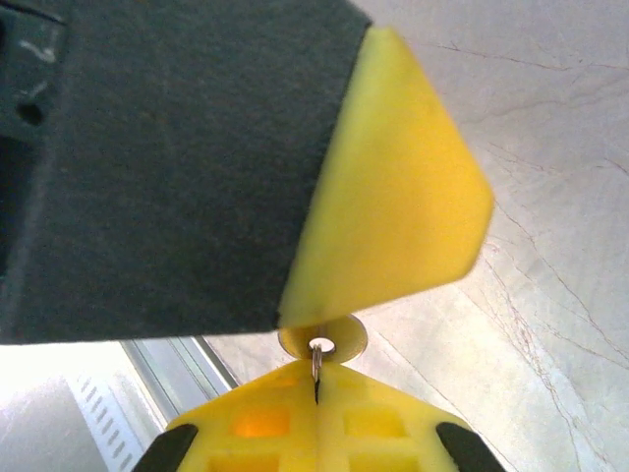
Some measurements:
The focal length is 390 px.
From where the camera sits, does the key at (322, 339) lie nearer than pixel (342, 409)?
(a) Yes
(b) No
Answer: b
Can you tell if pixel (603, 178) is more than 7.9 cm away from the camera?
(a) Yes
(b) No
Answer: a
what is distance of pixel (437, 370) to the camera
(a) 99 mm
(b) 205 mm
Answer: b
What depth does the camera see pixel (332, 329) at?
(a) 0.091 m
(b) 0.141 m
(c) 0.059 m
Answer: a
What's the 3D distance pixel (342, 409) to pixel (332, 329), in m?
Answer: 0.024 m
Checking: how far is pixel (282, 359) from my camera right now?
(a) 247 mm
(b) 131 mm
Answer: a
